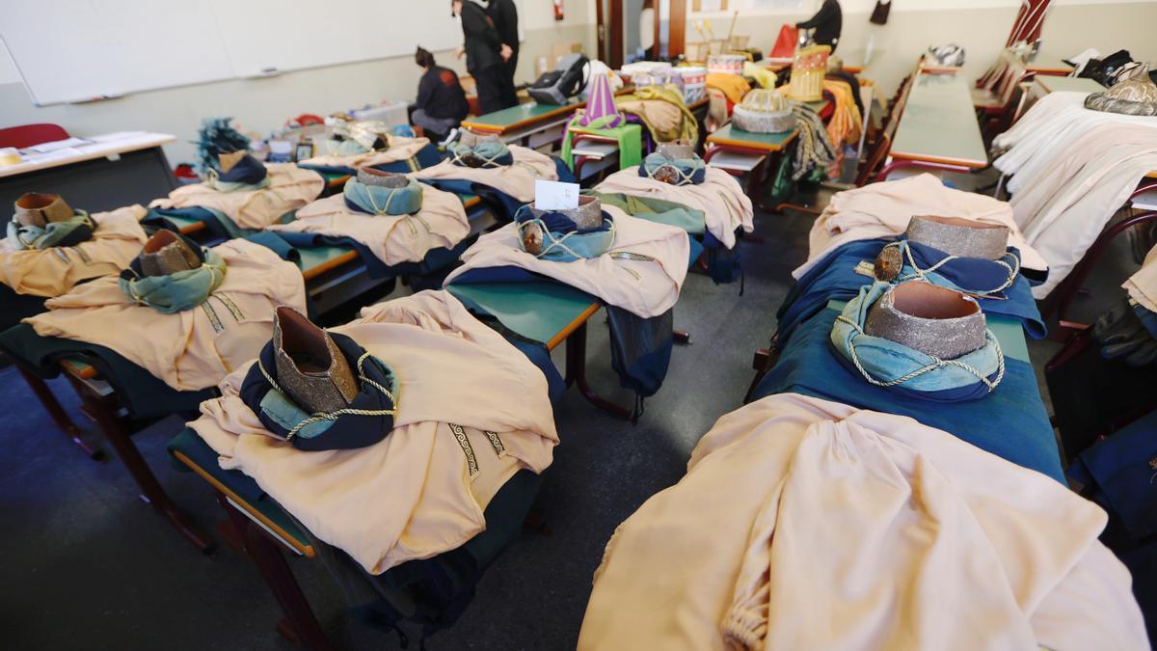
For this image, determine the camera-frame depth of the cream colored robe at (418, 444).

944mm

